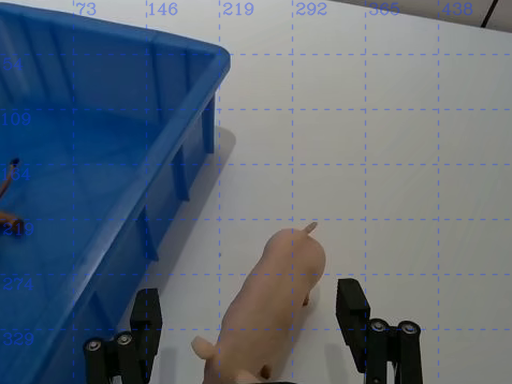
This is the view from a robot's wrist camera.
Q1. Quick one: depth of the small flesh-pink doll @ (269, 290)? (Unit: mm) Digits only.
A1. 183

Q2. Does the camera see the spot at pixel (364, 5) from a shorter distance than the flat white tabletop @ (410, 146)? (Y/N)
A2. N

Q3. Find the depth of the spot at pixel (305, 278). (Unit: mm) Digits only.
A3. 192

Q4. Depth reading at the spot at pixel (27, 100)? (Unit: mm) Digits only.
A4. 317

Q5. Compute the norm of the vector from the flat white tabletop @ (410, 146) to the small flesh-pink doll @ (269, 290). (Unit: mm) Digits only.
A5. 191

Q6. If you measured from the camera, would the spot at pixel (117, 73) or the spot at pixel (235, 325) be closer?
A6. spot at pixel (235, 325)

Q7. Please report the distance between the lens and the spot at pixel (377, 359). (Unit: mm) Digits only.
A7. 141

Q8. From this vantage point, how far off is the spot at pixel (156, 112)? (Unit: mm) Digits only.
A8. 303

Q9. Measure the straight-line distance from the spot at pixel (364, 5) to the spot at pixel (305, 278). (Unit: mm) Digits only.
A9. 389

